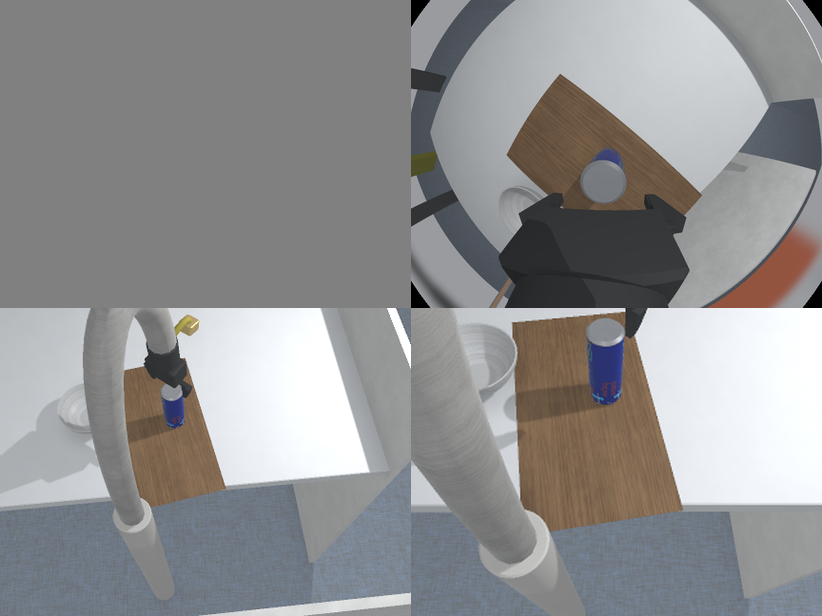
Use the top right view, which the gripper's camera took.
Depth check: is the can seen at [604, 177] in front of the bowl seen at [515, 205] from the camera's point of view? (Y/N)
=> Y
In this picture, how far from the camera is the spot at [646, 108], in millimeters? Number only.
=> 282
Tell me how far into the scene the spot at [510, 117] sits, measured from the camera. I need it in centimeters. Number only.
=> 28.1
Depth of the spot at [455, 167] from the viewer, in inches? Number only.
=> 11.7
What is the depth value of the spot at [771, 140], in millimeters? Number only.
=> 1215
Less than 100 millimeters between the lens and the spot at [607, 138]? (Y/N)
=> N
